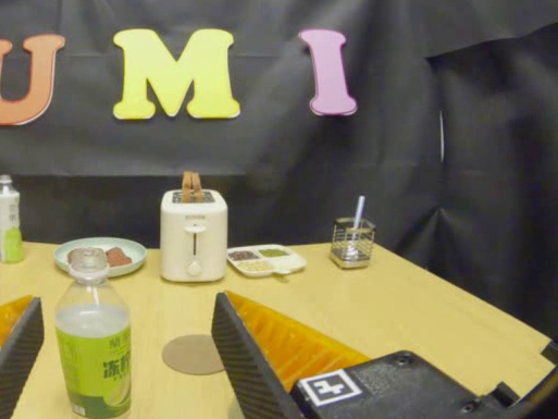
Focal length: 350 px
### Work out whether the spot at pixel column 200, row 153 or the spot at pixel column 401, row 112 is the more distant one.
The spot at pixel column 401, row 112

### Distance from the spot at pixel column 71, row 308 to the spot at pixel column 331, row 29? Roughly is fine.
Approx. 109cm

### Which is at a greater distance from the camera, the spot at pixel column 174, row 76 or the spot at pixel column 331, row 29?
The spot at pixel column 331, row 29

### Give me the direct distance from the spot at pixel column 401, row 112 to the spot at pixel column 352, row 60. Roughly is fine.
Approx. 25cm

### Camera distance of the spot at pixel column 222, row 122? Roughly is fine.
Approx. 89cm

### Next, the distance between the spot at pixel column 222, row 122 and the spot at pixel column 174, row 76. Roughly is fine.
Approx. 19cm

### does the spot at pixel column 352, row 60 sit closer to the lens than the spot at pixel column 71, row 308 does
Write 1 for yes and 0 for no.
0

